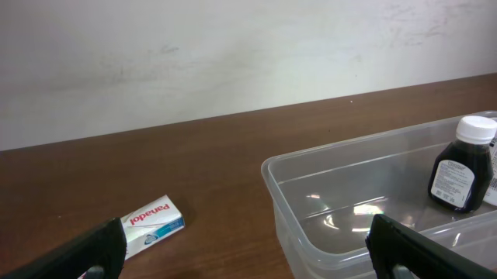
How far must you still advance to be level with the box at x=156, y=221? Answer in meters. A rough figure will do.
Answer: About 0.15 meters
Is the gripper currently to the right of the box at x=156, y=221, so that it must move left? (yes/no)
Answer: Yes
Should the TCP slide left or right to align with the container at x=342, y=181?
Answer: Right
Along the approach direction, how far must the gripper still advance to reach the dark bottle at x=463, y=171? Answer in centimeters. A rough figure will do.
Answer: About 16 centimeters
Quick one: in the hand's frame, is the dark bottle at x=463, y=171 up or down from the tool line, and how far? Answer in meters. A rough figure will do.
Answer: Down 0.08 meters
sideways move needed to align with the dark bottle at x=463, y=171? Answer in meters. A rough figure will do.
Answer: Right 0.24 meters
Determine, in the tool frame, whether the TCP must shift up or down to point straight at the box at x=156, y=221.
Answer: Down
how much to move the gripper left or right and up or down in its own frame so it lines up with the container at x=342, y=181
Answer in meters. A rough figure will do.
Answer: Right 0.11 meters; down 0.11 meters
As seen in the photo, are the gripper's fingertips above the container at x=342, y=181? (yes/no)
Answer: No
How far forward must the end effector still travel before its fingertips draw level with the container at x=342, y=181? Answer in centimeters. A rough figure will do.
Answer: About 18 centimeters
